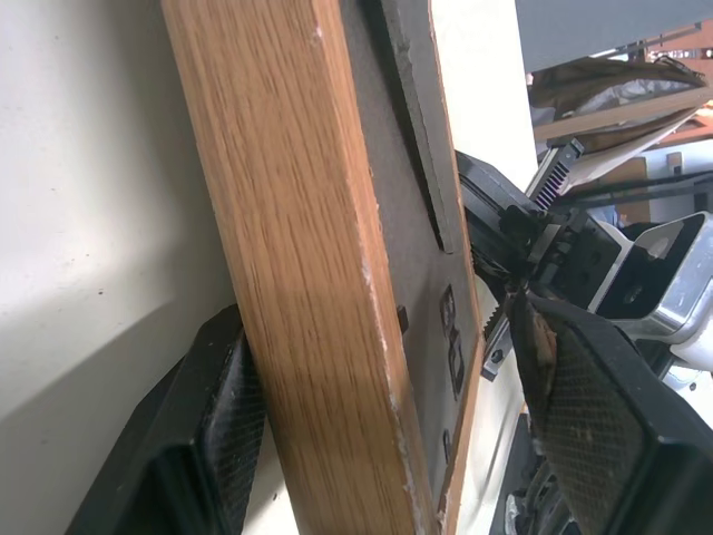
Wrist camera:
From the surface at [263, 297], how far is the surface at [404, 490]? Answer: 3.9cm
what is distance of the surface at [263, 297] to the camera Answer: 7.1cm
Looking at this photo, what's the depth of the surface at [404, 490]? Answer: 7.2cm
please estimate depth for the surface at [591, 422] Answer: 6.8cm
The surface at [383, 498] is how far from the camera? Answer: 7.3cm
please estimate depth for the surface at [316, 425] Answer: 7.3cm
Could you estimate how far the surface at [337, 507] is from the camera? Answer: 7.6cm
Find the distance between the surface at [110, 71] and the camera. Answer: 8.3cm
